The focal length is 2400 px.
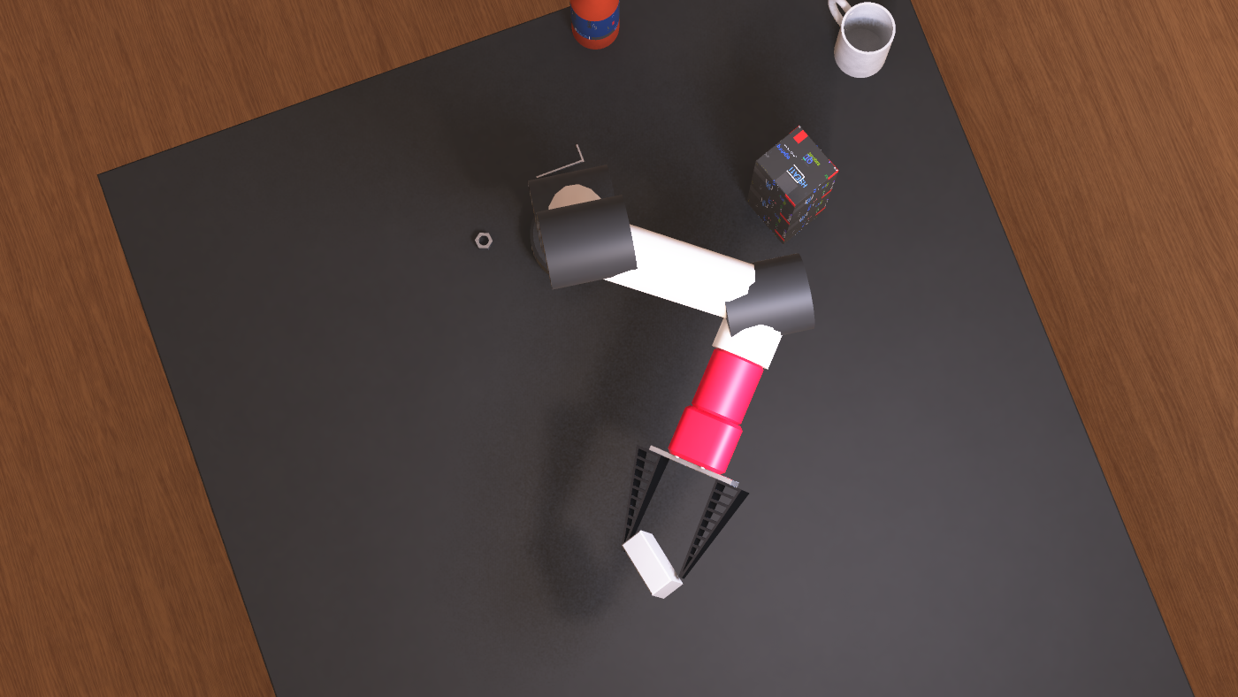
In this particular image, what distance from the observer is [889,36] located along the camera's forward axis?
2.951m

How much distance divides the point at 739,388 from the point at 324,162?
0.669m

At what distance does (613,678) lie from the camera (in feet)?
9.434

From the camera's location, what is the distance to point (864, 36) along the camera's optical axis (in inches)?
118.44

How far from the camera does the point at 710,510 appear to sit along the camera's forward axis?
2629 millimetres

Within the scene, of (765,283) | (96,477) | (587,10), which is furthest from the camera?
(96,477)

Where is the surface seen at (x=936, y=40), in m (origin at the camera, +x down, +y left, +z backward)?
(-0.513, -0.528, -3.991)

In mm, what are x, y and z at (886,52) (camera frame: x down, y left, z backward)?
(-362, -328, -2936)

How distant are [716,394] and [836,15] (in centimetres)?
60.6

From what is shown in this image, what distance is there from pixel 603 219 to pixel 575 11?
1.419 feet

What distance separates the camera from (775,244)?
9.734ft

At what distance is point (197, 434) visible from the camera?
2.927 m

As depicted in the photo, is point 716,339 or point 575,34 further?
point 575,34

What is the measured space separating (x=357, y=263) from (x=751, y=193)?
493 millimetres

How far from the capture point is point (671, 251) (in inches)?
102.30

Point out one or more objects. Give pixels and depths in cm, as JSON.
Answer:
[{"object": "block", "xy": [652, 564], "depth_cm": 263.8}, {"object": "box", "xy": [791, 184], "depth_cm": 276.4}]

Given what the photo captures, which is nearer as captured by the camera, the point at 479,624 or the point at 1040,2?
the point at 479,624

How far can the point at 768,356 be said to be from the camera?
8.675ft
